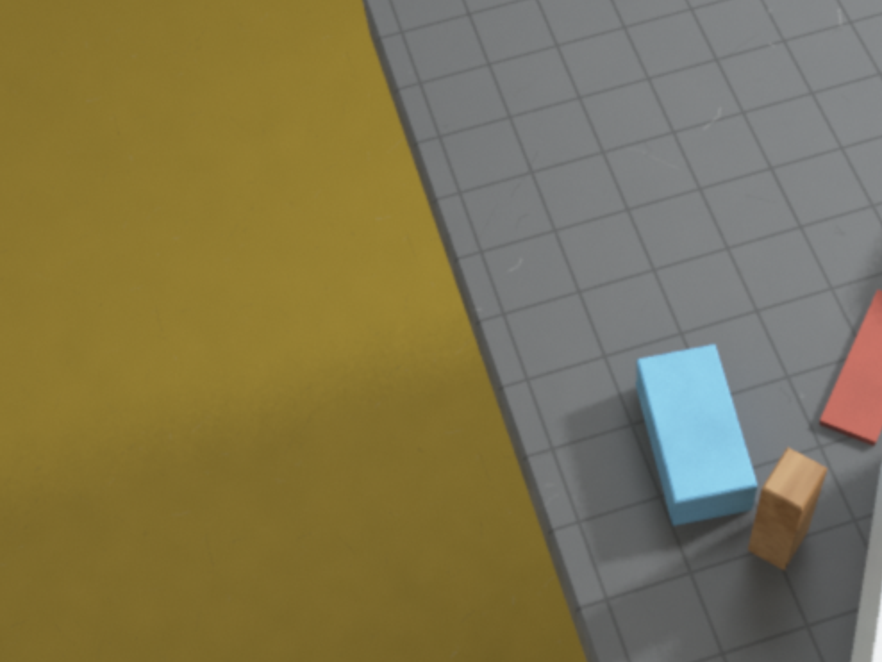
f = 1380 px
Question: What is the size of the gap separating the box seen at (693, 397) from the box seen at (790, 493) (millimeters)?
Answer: 7 millimetres

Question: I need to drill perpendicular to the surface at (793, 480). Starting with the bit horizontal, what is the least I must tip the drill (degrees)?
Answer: 90 deg

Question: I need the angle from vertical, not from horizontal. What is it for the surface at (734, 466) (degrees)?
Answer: 90 deg

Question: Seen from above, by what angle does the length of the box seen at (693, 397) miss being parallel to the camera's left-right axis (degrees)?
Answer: 81 deg

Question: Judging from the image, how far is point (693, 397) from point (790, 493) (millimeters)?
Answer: 73 millimetres

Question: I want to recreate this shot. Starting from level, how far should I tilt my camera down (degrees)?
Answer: 58 deg

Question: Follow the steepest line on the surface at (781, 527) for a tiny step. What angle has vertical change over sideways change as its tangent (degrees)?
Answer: 90 deg

